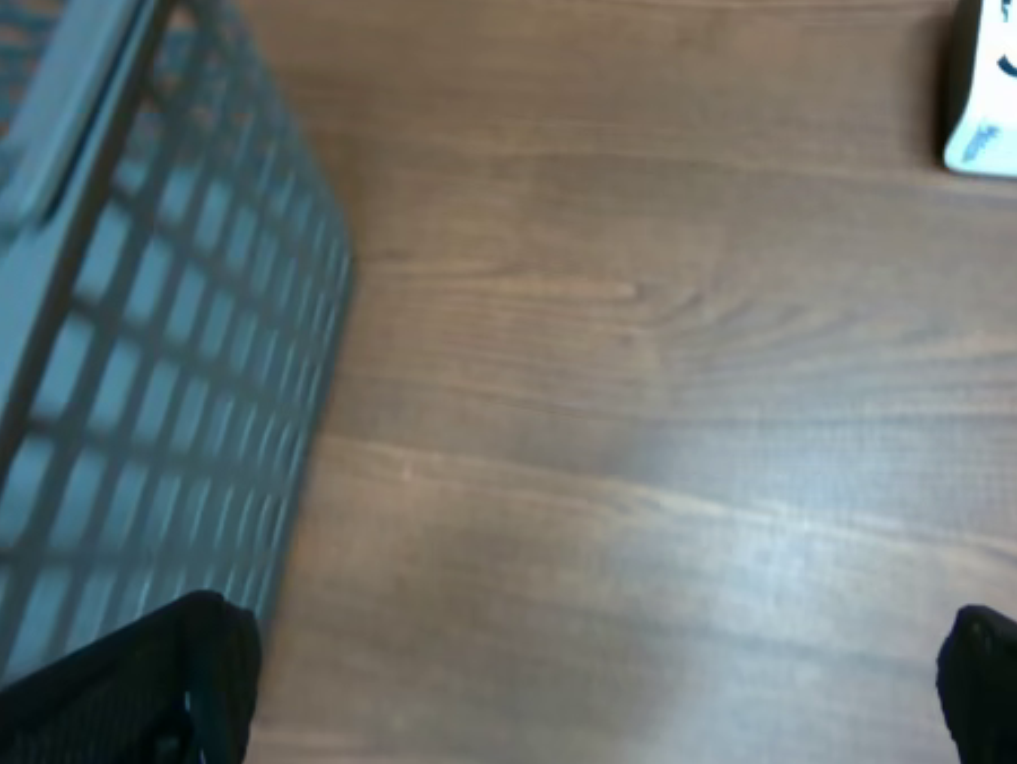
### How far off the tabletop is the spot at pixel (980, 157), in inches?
~0.8 inches.

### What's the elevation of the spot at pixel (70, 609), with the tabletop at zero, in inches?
~7.6 inches.

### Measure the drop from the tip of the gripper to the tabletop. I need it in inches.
~12.9 inches.

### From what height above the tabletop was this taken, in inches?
~16.8 inches.

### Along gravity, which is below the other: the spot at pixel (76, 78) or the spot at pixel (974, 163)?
The spot at pixel (974, 163).

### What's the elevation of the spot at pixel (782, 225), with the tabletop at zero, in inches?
~0.0 inches.

